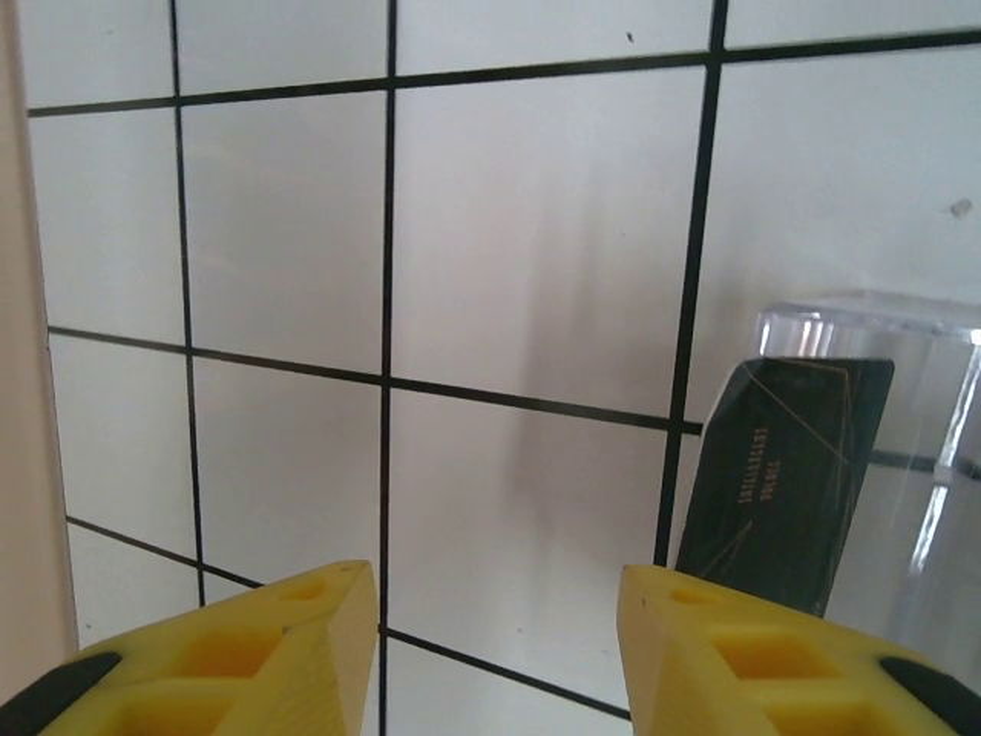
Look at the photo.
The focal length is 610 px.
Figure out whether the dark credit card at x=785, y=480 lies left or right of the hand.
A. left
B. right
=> B
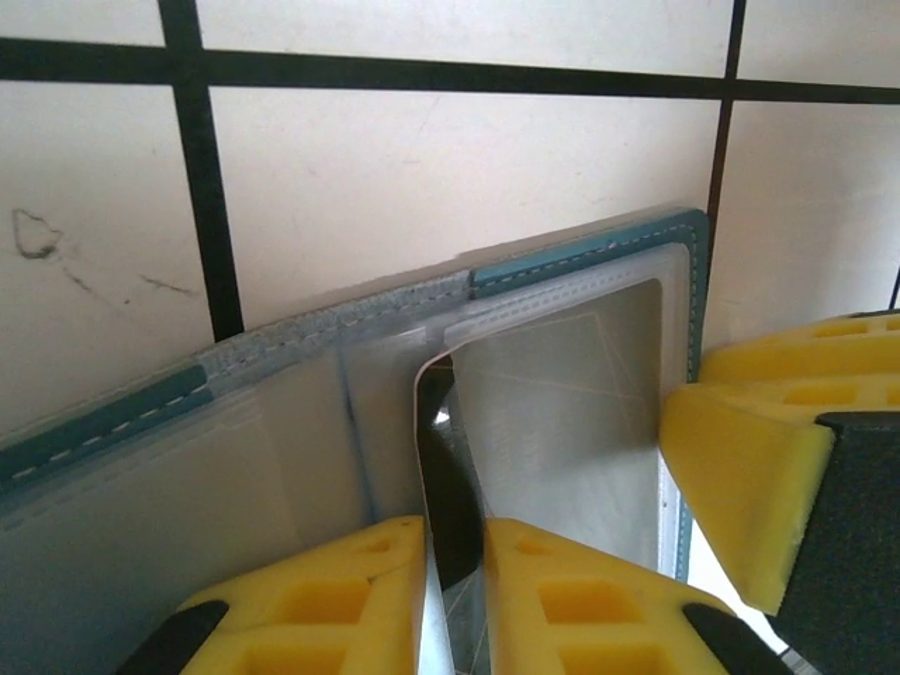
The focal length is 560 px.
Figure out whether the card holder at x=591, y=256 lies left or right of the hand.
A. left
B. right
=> B
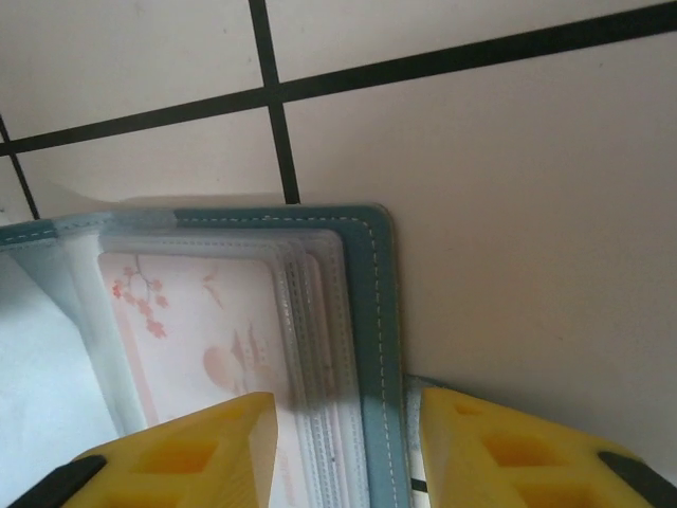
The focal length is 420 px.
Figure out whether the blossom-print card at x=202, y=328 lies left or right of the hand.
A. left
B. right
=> A
